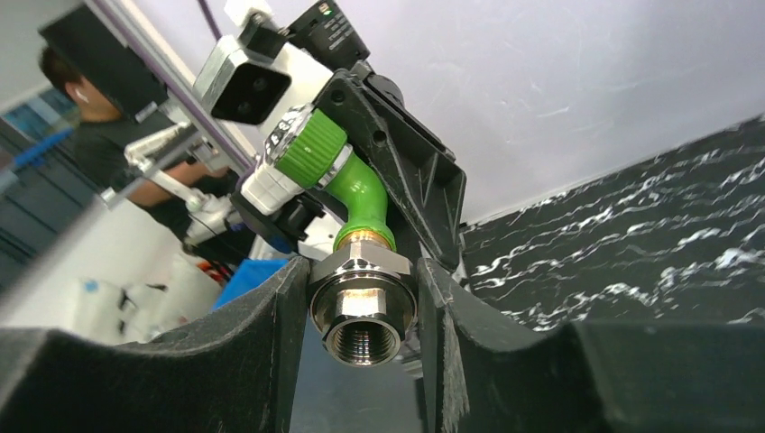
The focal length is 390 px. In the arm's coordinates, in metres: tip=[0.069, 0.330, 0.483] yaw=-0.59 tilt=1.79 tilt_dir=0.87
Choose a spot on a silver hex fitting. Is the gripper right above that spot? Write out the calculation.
Silver hex fitting: at (362, 286)
Going straight down, the gripper lands at: (362, 266)
Error right in the picture: about 0.003 m
Error up in the picture: about -0.017 m
Picture right, in the arm's axes = (cos(yaw), sin(yaw)) = (cos(-0.59), sin(-0.59)) = (0.831, -0.556)
Picture up, in the arm's axes = (-sin(yaw), cos(yaw)) = (0.556, 0.831)
Move = error right * picture right + error up * picture up = 0.003 * (0.831, -0.556) + (-0.017) * (0.556, 0.831) = (-0.007, -0.016) m
Target = tip + move = (0.069, 0.330) + (-0.007, -0.016) = (0.062, 0.314) m
Length of the move = sqrt((-0.007)^2 + (-0.016)^2) = 0.017 m
Lined up (within 0.02 m)? 0.017 < 0.02, so yes
